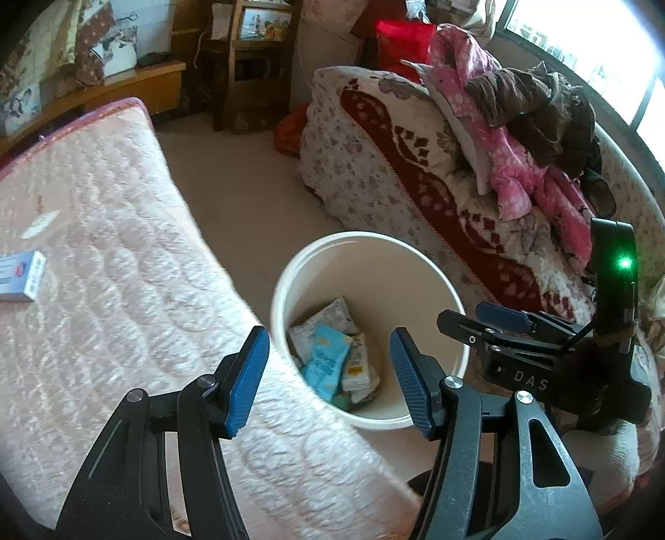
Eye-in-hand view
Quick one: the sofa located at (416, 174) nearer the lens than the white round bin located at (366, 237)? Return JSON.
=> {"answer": false}
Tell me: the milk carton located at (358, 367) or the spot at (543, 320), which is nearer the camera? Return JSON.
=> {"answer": "spot at (543, 320)"}
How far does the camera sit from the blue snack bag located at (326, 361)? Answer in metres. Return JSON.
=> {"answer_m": 0.414}
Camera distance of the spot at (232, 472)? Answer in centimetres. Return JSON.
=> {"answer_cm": 10.7}
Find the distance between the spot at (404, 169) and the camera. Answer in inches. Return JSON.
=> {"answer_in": 21.0}
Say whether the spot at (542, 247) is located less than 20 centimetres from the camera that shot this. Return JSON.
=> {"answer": false}
